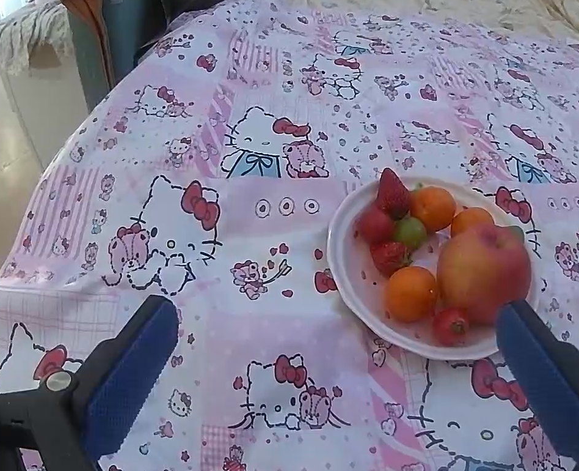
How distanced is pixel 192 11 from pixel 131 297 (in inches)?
21.25

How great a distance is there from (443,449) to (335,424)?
7.5 cm

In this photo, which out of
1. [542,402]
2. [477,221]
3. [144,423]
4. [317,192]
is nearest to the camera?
[542,402]

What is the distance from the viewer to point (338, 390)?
24.9 cm

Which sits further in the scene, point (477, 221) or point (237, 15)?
point (237, 15)

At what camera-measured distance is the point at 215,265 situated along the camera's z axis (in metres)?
0.317

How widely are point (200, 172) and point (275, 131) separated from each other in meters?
0.116

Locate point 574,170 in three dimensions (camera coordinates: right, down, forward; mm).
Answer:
(372, -77, 385)

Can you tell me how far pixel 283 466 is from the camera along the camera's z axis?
20.9 cm

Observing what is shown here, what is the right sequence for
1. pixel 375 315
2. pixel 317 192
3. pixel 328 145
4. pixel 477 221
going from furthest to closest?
1. pixel 328 145
2. pixel 317 192
3. pixel 477 221
4. pixel 375 315

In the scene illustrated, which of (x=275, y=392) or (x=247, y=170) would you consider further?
(x=247, y=170)

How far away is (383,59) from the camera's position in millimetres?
557

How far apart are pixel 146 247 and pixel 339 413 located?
20.4 centimetres

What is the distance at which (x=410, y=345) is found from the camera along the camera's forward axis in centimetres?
25.2

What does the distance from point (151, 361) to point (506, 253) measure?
254 mm

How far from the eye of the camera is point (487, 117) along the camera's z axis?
0.451 m

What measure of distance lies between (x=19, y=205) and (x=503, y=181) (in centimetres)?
108.3

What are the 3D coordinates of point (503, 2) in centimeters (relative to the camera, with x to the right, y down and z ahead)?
(70.5, -77.3, 93.1)

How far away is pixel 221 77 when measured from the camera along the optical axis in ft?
1.515

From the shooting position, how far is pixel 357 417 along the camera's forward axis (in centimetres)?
23.7

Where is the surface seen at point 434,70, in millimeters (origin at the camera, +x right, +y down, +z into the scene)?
(235, -268, 542)

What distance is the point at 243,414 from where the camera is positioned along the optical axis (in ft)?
0.743

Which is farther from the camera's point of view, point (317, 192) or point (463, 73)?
point (463, 73)
